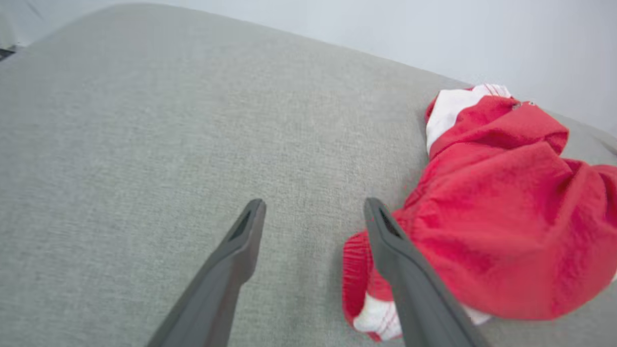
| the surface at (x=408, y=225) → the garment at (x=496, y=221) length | 0.065 meters. |
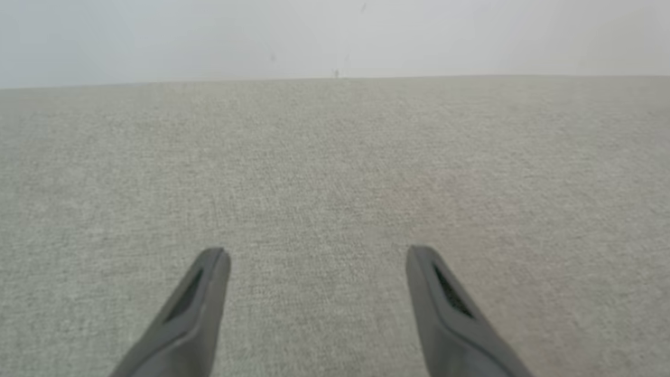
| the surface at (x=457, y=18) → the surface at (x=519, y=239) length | 0.511 meters. |
